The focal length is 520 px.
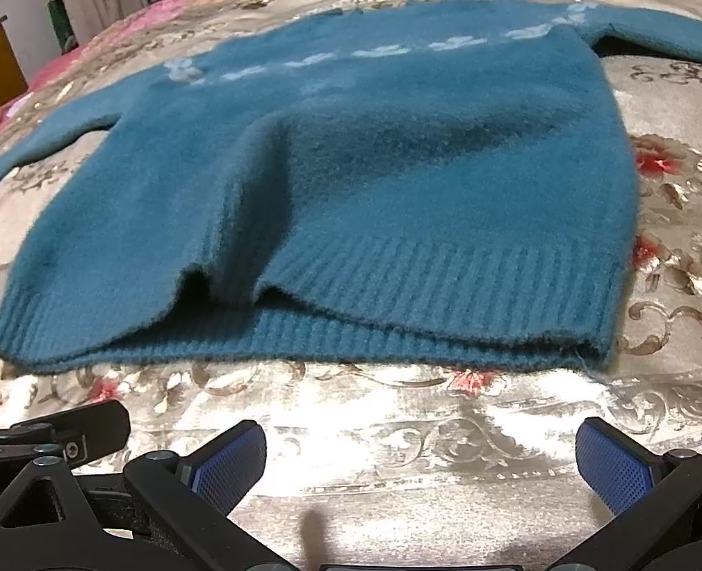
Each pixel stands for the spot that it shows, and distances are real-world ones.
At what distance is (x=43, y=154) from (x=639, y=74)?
61.6cm

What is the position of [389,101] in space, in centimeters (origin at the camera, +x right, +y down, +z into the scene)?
(2.1, -11.1, 30.0)

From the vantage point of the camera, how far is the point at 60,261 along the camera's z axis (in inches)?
12.75

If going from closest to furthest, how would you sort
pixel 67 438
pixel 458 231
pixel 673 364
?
pixel 67 438 < pixel 673 364 < pixel 458 231

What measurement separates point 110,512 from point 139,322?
176 millimetres

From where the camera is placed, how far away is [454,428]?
0.602ft

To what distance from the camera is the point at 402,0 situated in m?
0.647

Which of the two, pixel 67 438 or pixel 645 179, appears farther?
pixel 645 179

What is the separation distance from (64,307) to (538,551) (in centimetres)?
28.8

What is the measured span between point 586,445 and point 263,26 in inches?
29.35

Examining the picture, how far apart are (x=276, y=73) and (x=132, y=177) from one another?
169mm

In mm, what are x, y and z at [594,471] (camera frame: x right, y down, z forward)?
(57, 45, 109)

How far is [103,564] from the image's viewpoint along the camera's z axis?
0.186ft

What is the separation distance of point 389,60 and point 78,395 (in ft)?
1.154

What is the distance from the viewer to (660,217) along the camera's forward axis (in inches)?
9.32

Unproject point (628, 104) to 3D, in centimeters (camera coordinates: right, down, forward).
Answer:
(19.1, -13.1, 31.3)

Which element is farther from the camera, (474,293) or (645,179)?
(645,179)

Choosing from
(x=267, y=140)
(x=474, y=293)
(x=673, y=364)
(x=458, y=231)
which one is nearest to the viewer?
(x=673, y=364)

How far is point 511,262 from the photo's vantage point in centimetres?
22.0

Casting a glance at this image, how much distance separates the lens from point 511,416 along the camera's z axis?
0.180 meters

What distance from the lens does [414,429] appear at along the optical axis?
187 millimetres

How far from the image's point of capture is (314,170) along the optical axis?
0.929 ft

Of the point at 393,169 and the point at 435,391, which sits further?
the point at 393,169
